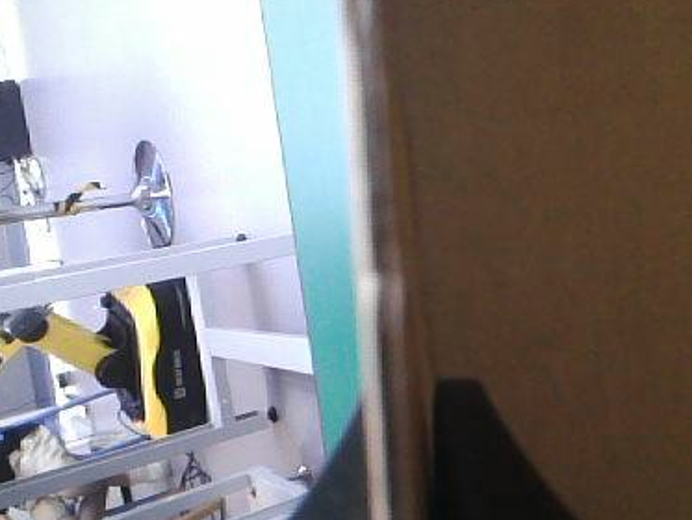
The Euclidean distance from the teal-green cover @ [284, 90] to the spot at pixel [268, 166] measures 2.48 meters.
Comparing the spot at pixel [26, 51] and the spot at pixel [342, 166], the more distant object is the spot at pixel [26, 51].
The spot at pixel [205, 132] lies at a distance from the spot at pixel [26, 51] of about 2.20 meters.
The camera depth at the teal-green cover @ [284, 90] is 0.58 meters.
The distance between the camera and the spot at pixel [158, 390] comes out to 3.69 meters.
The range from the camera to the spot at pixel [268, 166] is 3.04 meters.
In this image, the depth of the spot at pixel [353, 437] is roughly 0.10 meters.
